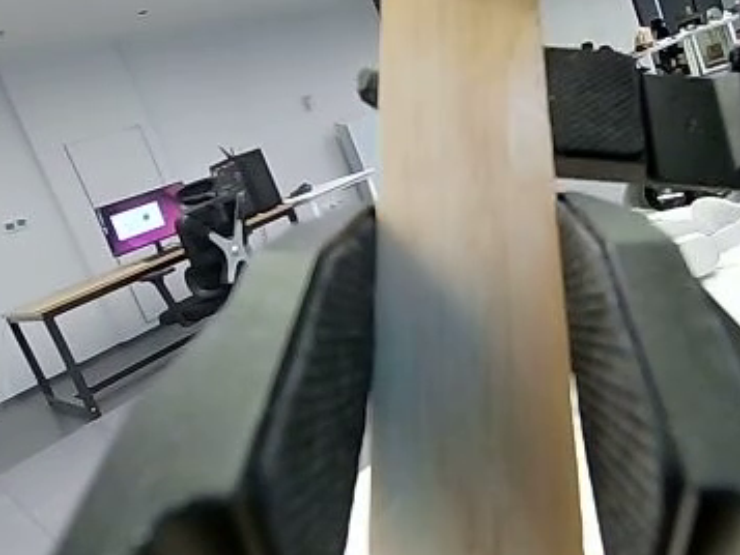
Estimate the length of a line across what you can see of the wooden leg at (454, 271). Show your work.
True span: about 2.6 cm
Edges: (380, 271), (560, 271)
Apparent span = 560 - 380 = 180 px
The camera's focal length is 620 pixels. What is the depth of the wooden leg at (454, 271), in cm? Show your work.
Depth = focal length * true span / apparent span = 620 * 2.6 / 180 = 9.0 cm
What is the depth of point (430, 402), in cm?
8.5
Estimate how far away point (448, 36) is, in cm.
9.9
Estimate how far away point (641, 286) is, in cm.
6.9
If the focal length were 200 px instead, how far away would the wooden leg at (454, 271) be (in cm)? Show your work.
Depth = focal length * true span / apparent span = 200 * 2.6 / 180 = 2.9 cm
